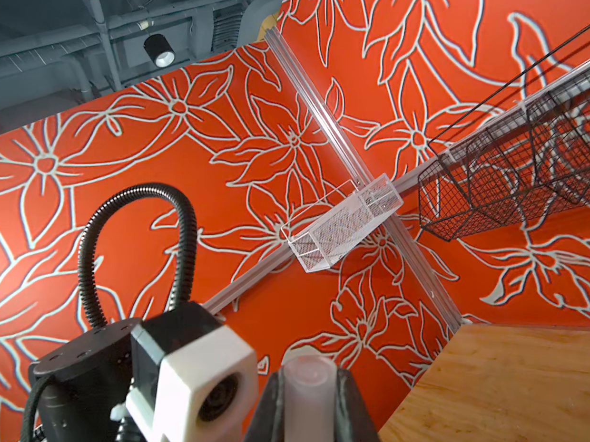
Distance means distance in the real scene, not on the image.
Work out how far point column 285, row 263 is from point column 23, row 87.
roughly 2537 millimeters
Find the real distance, not the image one, between point column 39, row 236 and point column 381, row 94.
Roughly 762 millimeters.
Let me know the depth of point column 159, row 403.
Around 123 millimeters.
I'm trying to figure out if point column 39, row 236 or point column 23, row 87 is closer to the camera. Which?
That would be point column 39, row 236.
If I'm looking through this camera, how far away is point column 381, row 94?
Its depth is about 717 millimeters.
In the actual world, point column 537, row 430 is how far from point column 159, row 403?
That's roughly 603 millimeters.
If you measured from the camera, how much farther would point column 10, row 27 be than point column 285, row 263?
Just about 1407 millimeters.
